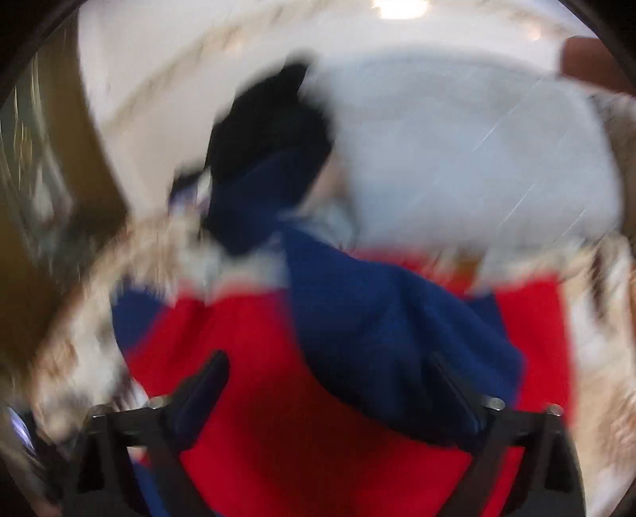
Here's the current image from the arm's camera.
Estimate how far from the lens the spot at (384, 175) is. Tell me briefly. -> 246 millimetres, roughly.
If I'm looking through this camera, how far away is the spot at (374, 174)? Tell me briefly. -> Somewhere near 249 millimetres.
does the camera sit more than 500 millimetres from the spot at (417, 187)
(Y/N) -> N
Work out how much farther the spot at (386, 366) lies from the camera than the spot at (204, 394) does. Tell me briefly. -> The gap is 74 millimetres.
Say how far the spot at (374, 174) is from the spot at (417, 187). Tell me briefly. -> It's about 50 millimetres.
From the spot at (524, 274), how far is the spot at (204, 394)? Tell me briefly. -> Roughly 294 millimetres in a straight line.
